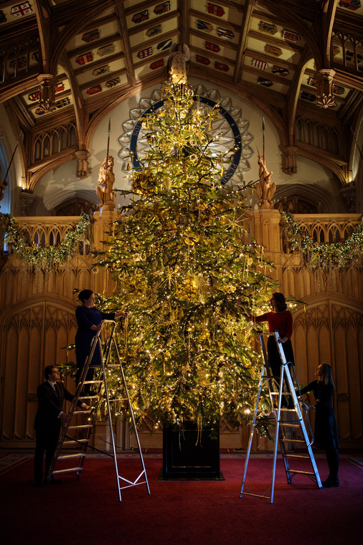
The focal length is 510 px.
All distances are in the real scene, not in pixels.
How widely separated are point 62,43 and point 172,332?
5.11m

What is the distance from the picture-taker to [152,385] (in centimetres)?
543

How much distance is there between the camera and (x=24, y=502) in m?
4.14

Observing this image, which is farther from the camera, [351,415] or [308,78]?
[308,78]

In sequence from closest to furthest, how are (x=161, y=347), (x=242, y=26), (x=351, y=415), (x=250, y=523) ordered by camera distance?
(x=250, y=523)
(x=161, y=347)
(x=351, y=415)
(x=242, y=26)

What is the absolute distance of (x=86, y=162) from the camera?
1044 centimetres

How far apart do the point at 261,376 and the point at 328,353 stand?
3.58 meters

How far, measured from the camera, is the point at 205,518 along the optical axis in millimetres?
3707

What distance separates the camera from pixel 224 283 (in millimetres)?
5504

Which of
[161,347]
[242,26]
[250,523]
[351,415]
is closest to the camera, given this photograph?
[250,523]

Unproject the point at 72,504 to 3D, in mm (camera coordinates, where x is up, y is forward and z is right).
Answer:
(-1836, 4051, -865)

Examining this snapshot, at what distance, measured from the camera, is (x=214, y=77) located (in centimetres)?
1084

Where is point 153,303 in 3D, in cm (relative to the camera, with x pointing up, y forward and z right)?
(-34, 564, -31)

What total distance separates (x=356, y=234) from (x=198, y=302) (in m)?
3.60

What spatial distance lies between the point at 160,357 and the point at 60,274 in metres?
3.48

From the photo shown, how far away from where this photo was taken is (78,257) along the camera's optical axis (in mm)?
8266

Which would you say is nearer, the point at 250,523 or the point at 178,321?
the point at 250,523

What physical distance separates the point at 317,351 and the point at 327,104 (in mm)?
3779

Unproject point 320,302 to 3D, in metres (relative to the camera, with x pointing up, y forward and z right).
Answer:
(-0.48, 8.07, 2.19)

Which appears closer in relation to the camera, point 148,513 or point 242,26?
point 148,513

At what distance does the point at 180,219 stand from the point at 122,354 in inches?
66.2

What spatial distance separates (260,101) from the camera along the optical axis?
1063 cm

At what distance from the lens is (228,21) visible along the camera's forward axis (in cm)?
928
